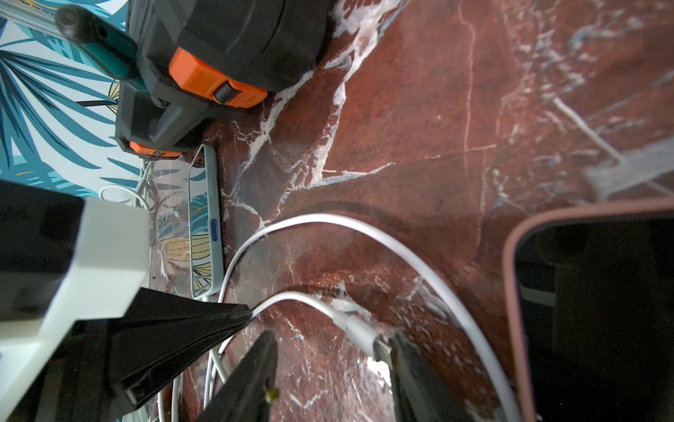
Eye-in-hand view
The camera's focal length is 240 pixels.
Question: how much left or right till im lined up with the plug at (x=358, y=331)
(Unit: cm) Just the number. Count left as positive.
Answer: -1.2

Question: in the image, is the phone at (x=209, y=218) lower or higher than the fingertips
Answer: higher

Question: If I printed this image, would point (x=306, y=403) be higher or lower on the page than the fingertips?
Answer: lower

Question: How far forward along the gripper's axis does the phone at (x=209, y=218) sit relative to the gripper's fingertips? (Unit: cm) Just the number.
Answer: 13.9

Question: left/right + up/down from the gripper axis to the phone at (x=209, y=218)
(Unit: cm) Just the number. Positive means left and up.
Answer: [12.1, -2.5]

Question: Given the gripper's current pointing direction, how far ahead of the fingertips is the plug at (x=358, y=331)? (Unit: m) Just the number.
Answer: 0.009

